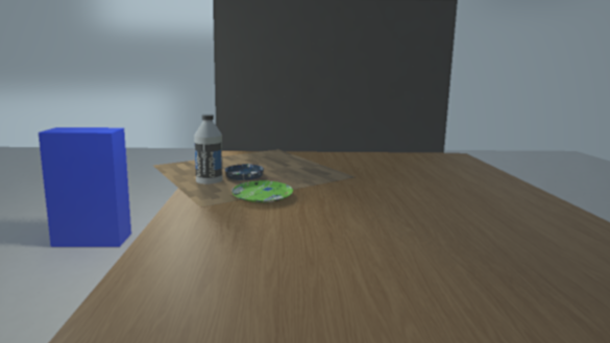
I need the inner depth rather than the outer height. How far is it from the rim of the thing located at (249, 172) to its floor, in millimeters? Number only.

16

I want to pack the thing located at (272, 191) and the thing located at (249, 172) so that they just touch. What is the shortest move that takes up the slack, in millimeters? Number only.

51

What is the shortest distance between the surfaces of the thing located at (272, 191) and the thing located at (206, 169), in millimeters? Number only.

81

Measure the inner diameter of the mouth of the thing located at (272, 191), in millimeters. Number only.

141

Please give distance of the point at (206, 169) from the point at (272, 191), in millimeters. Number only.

184

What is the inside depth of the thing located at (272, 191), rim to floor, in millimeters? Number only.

9

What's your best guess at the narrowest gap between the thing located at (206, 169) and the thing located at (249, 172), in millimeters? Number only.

11

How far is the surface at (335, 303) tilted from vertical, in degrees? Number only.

90

